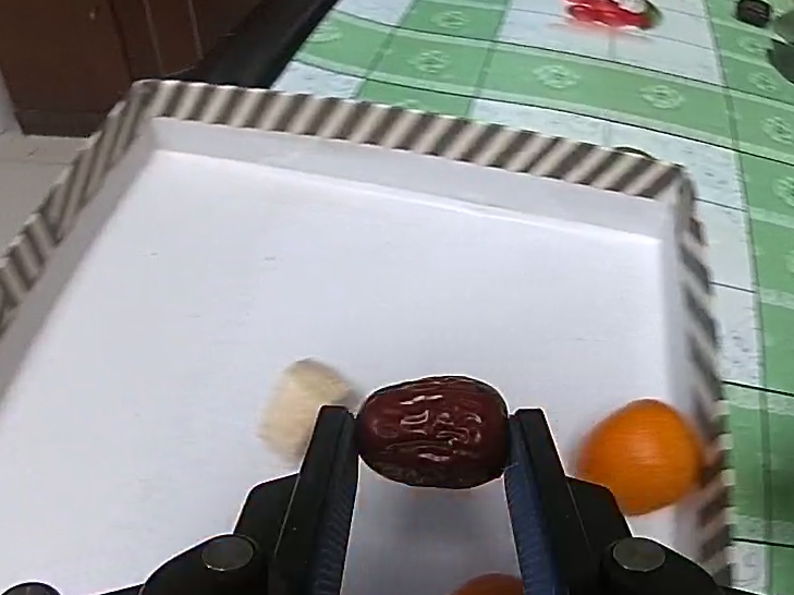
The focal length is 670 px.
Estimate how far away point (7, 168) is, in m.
1.43
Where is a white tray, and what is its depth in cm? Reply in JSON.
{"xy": [94, 432], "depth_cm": 18.8}
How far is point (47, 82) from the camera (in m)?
1.39
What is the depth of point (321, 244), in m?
0.25
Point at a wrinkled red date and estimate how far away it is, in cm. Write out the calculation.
Location: (438, 432)
Opposite edges: (356, 432), (505, 432)
Size in the image = 505 - 356 = 149 px
Real size ≈ 2.6 cm
Distance from the camera = focal length × real size / size in the image = 670 × 2.6 / 149 = 11.7 cm
